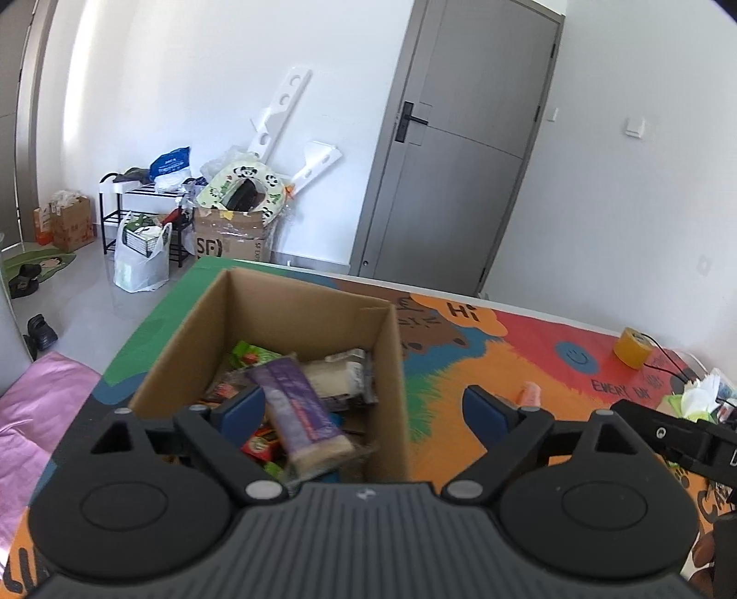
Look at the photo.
[request] In terms of distance from the camera, by what margin does the cardboard box near column 281, row 300 exceed the purple packet near column 300, row 410? Give it in m. Return JSON.
[reply] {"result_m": 0.084}
[request] What depth does the camera see the orange-pink packet near column 530, row 396 at? Give it in m. Return JSON.
[reply] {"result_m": 0.357}
[request] quick check: the spot at column 374, row 317 or the spot at column 454, row 58 closer to cam? Return JSON.
[reply] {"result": "spot at column 374, row 317"}
[request] How far away does the spot at column 433, row 159 sit from the point where this was shot? Give it in m. Return JSON.
[reply] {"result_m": 1.741}
[request] Is it the spot at column 294, row 454 or the spot at column 318, row 326 that's closer to the camera? Return JSON.
[reply] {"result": "spot at column 294, row 454"}
[request] depth from camera for the spot at column 401, row 470
Give it in m. Return JSON.
[reply] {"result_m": 0.168}
[request] please estimate depth for the spot at column 603, row 107
Give it in m. Return JSON.
[reply] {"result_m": 1.039}
